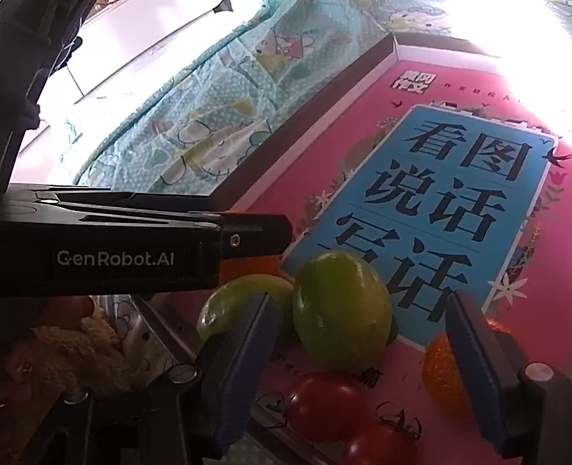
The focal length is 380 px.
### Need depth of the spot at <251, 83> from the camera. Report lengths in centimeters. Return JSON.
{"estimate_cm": 37.6}

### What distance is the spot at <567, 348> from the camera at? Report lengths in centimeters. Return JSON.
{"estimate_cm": 12.7}

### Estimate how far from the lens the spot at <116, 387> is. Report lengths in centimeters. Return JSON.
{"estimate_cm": 19.7}

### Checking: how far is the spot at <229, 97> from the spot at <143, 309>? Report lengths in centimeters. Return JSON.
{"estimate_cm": 25.2}

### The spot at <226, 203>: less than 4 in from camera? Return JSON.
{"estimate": false}

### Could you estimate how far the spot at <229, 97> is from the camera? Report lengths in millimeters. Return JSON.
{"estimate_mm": 378}

